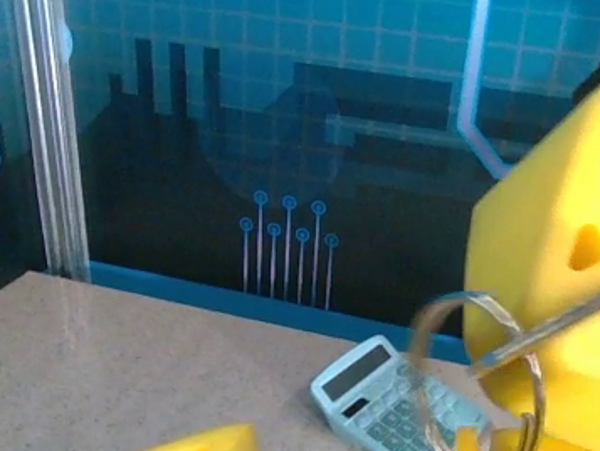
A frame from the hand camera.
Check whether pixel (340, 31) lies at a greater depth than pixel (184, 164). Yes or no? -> No
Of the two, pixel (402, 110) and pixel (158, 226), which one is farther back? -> Pixel (158, 226)
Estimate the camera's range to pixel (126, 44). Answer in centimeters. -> 77.4 cm
